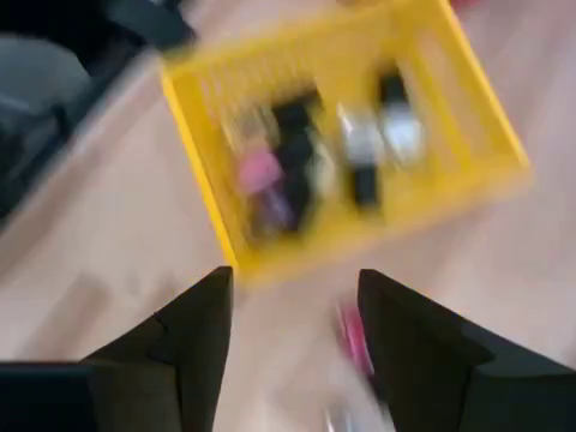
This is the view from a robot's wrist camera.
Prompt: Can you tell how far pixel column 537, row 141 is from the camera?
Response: 0.260 meters

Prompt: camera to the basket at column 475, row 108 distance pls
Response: 0.204 meters

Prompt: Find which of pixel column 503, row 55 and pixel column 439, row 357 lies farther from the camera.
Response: pixel column 503, row 55

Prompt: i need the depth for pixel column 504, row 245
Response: 0.246 meters

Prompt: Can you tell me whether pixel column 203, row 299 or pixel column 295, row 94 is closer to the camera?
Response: pixel column 203, row 299

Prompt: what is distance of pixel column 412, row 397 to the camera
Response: 0.077 meters

